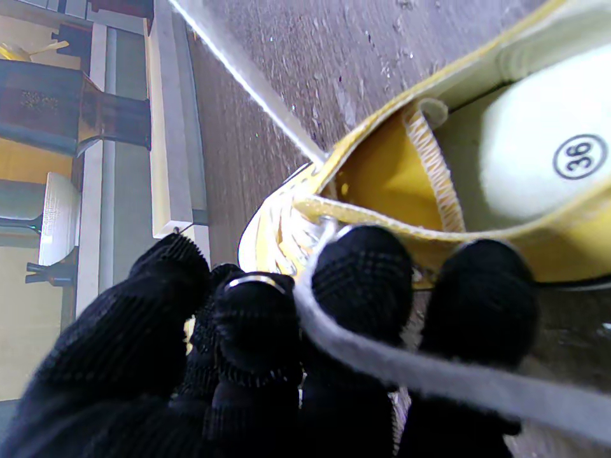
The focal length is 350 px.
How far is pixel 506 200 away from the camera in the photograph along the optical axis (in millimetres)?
100

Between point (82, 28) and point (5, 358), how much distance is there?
0.567 m

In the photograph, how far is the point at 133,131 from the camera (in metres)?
0.565

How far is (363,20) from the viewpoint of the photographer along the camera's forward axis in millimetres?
205

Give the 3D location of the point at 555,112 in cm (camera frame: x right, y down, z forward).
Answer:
(5.9, -2.8, 9.2)

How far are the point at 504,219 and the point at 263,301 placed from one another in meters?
0.071

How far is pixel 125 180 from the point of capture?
1.718ft

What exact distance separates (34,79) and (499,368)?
0.701m

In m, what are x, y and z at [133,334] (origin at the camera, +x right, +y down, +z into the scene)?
(-0.032, 0.020, 0.061)

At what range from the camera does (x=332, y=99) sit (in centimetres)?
22.8

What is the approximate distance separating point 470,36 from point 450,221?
0.293ft

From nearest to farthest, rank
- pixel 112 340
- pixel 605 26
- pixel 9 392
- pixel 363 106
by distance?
pixel 112 340 → pixel 605 26 → pixel 363 106 → pixel 9 392

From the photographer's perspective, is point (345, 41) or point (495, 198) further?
point (345, 41)

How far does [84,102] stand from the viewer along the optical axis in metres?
0.542

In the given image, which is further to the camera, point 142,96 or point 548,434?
point 142,96

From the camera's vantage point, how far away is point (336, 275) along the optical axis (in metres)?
0.063

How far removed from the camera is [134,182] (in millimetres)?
529

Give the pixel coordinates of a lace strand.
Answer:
(415, 372)
